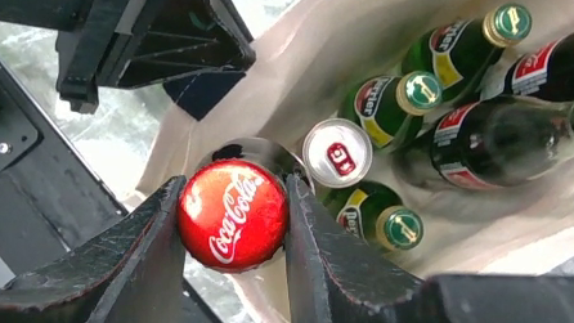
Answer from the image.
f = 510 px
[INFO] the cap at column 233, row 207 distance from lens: 12.3 centimetres
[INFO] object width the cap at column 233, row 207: 2.7 centimetres
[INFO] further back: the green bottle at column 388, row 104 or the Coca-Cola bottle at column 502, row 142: The green bottle
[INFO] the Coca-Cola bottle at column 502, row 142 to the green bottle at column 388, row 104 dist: 8.8 centimetres
